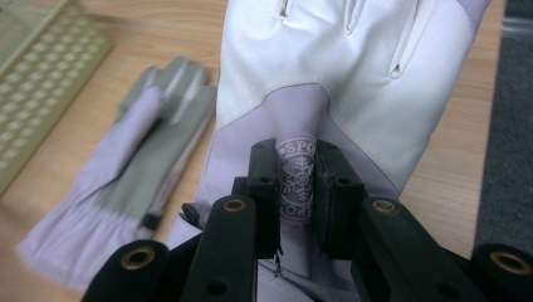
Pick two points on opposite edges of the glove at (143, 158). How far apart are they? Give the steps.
Actual span ≈ 23.0 cm
Endpoints: (57, 280), (204, 74)
Span in the image = √((204 - 57)² + (280 - 74)²) = 253 px
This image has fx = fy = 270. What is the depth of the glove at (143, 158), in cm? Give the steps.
Depth = focal length × actual span / span in the image = 270 × 23.0 / 253 = 24.5 cm
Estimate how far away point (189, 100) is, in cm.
28.8
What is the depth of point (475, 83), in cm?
24.7
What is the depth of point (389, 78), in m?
0.134
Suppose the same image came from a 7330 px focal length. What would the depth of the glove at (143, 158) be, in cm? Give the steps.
Depth = focal length × actual span / span in the image = 7330 × 23.0 / 253 = 666.4 cm
